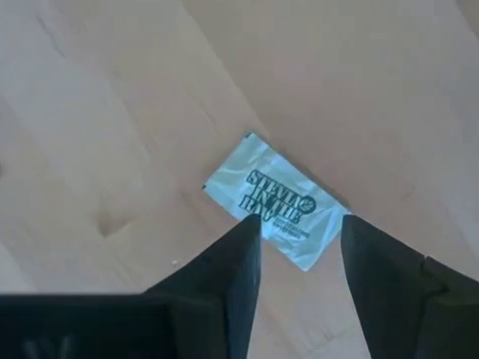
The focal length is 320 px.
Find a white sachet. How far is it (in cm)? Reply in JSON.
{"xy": [273, 199], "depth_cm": 14.3}
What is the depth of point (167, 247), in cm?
15.1
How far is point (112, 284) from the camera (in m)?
0.156
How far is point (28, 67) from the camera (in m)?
0.146
